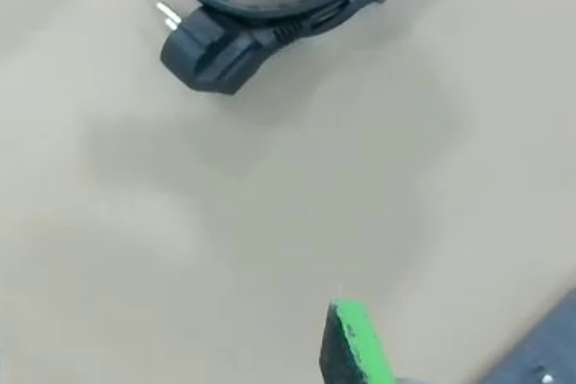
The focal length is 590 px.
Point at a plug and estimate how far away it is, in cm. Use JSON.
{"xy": [212, 52], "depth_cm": 26.4}
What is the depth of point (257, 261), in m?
0.313
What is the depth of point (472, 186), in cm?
30.9
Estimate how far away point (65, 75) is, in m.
0.298
